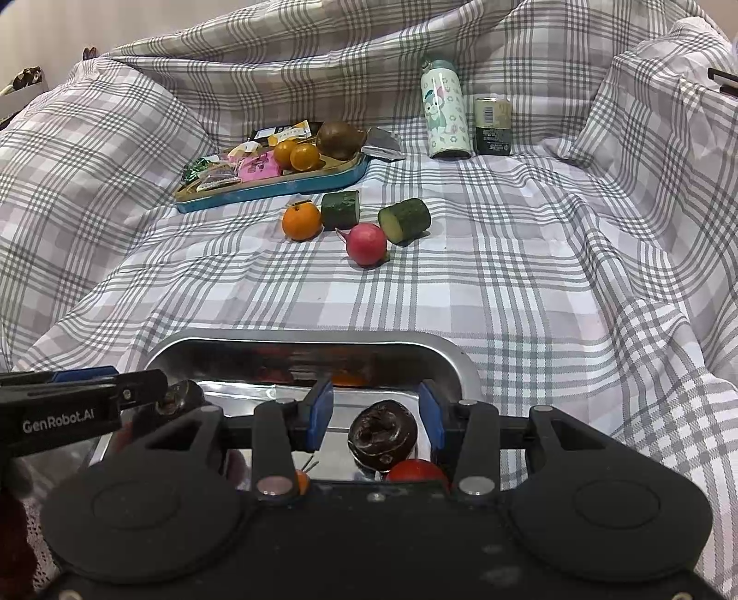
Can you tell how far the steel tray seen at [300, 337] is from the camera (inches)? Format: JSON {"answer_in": 9.1}
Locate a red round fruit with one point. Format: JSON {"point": [366, 244]}
